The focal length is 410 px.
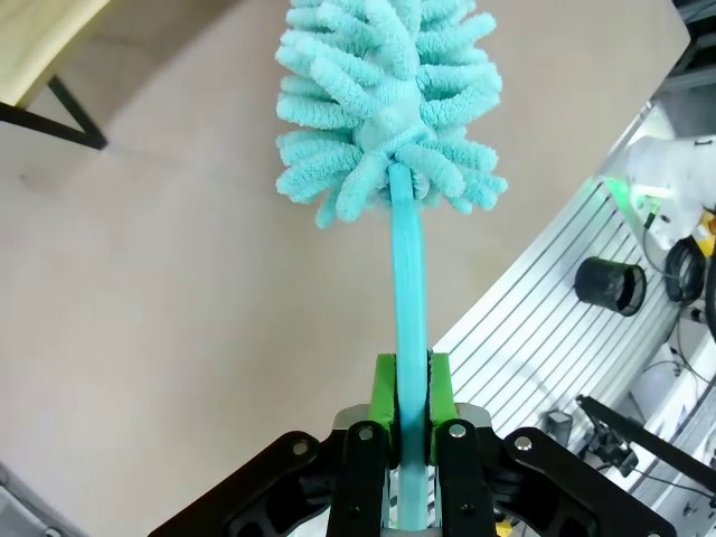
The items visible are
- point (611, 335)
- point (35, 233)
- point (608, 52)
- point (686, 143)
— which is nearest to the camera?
point (35, 233)

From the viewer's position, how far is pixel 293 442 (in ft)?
0.339

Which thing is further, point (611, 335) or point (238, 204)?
point (611, 335)

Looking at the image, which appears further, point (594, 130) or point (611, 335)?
point (611, 335)

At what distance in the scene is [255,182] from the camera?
351mm

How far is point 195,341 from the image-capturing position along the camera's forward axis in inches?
14.21

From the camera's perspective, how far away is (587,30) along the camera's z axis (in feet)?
1.300

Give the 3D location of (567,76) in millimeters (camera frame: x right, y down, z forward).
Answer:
(247, -235, 400)

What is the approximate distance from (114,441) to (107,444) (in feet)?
0.037

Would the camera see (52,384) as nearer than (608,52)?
Yes

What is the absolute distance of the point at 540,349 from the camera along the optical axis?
62.1cm

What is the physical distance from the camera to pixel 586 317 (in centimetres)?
63.6

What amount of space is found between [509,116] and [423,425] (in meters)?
0.374

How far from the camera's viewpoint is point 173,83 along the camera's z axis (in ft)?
1.045

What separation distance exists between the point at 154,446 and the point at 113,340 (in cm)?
12.3

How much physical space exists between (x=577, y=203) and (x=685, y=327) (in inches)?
16.60

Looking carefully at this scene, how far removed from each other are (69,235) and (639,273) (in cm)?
75.2

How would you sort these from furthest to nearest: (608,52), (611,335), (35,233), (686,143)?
1. (611,335)
2. (686,143)
3. (608,52)
4. (35,233)

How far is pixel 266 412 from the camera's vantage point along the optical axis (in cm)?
38.6

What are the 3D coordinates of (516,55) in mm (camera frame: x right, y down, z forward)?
(173, -242, 383)

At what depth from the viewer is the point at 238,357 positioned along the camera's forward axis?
1.222ft

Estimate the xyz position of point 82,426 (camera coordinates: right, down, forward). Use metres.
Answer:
(-0.301, 0.165, 0.345)

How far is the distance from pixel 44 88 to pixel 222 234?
0.251 m
